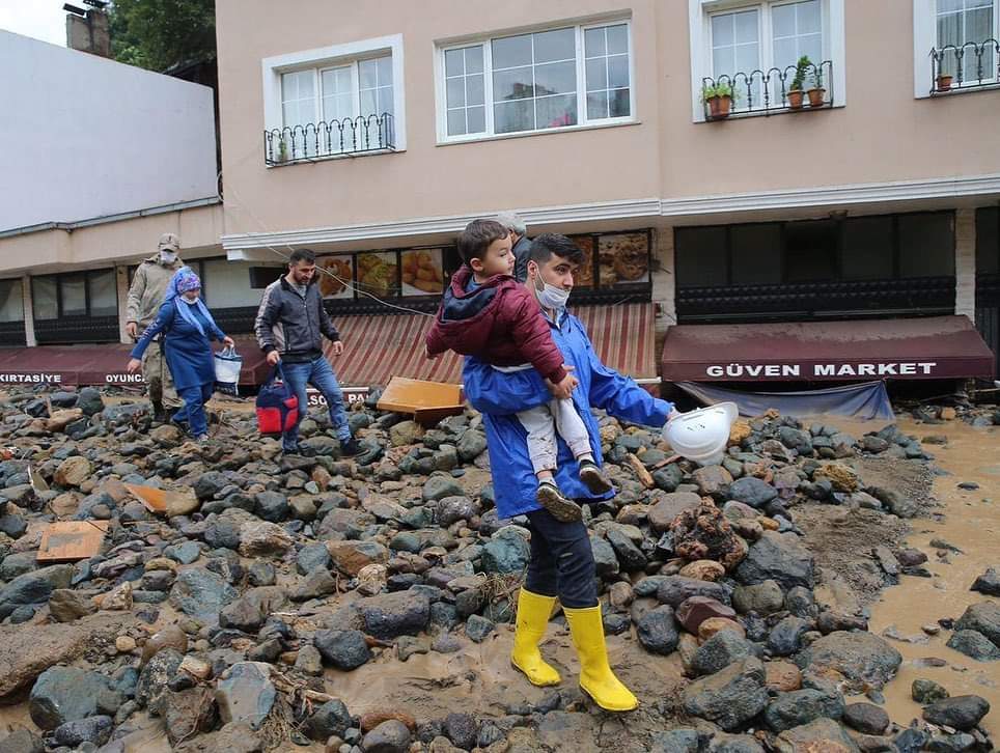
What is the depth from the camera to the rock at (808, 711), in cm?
341.4
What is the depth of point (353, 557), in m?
5.094
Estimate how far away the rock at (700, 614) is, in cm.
414.8
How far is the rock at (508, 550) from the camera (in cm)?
491.8
